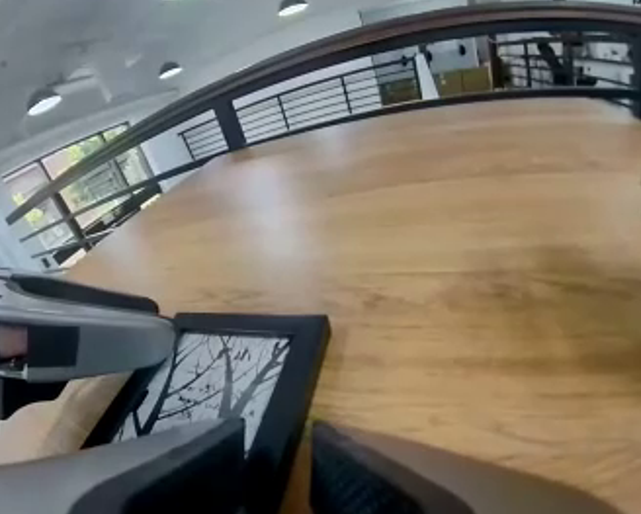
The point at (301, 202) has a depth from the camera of 34.4 centimetres.
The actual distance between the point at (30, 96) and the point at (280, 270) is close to 518.7 centimetres.
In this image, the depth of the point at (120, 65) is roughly 386.7 centimetres.
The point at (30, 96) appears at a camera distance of 269.3 centimetres.
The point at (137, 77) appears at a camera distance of 435.6 centimetres.
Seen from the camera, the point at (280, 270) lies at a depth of 23.2 centimetres.
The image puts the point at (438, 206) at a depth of 25.9 centimetres.
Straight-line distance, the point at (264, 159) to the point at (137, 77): 581.1 centimetres.
